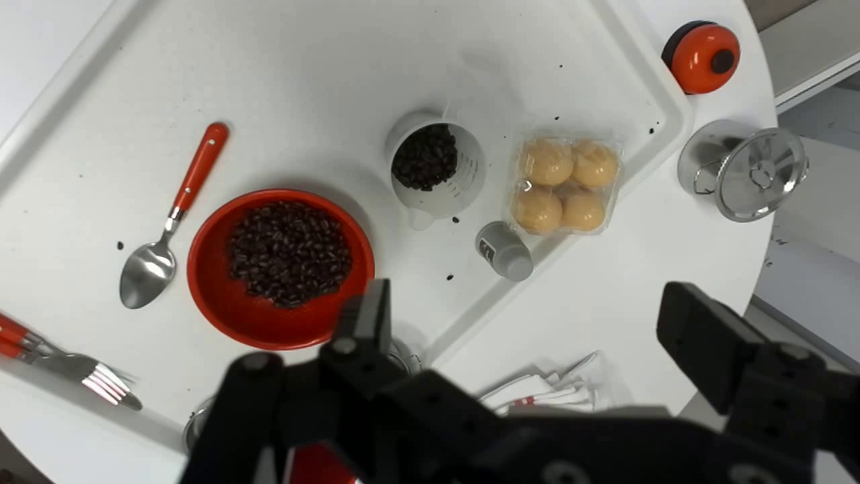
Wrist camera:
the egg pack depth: 20 inches
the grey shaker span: 3 inches
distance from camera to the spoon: 19 inches
